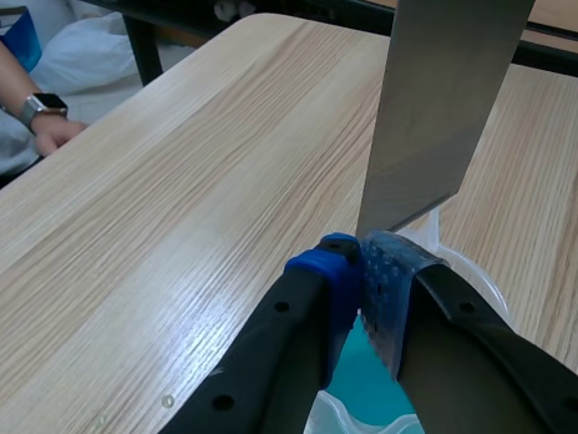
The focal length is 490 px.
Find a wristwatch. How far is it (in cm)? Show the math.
Location: (39, 102)
Edges: (19, 115), (61, 101)
Span in pixels = sqrt((61 - 19)^2 + (115 - 101)^2) = 44 px
Real span ≈ 6.0 cm
Depth = focal length * real span / span in pixels = 490 * 6.0 / 44 = 66.8 cm
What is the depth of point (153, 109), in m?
0.453
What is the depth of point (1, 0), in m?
1.777
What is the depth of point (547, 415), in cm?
6.3
